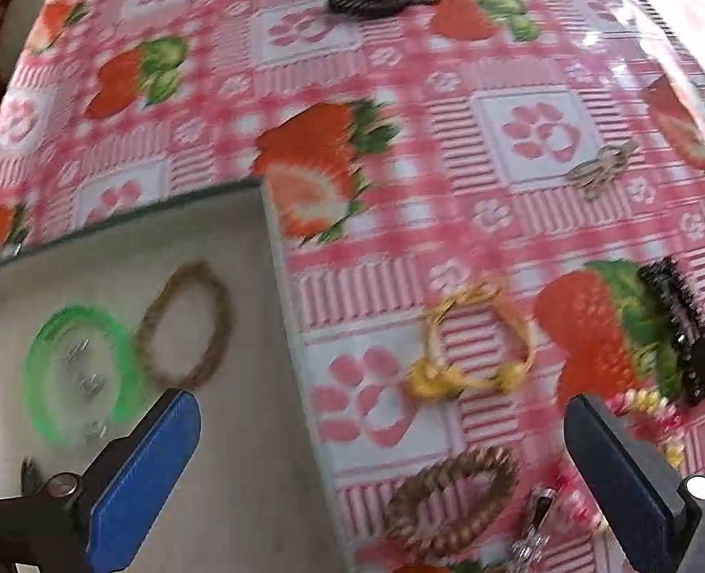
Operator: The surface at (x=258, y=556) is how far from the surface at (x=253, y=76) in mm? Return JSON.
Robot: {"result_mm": 270}
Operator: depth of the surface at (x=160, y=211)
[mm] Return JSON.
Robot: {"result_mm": 193}
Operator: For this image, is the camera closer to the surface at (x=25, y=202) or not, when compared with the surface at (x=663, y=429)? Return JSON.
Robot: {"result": false}
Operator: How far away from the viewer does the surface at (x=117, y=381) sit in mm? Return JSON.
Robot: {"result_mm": 194}
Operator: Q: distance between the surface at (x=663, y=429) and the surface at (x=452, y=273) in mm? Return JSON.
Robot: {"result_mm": 136}
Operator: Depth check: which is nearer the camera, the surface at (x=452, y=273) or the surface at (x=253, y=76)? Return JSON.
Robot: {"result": "surface at (x=452, y=273)"}
